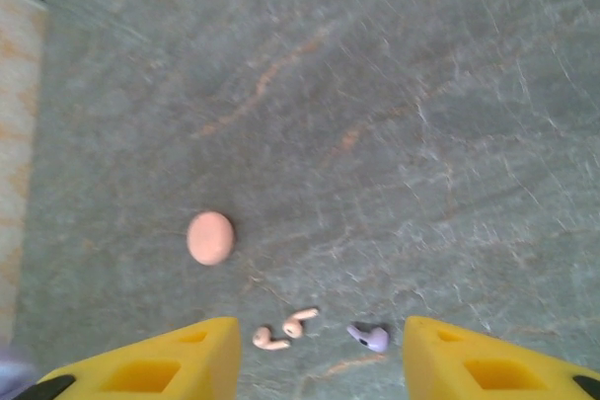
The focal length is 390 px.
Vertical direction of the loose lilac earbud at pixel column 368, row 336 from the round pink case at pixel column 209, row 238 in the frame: down
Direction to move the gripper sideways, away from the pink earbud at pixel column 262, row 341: right.
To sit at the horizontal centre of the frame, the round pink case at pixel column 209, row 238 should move right.
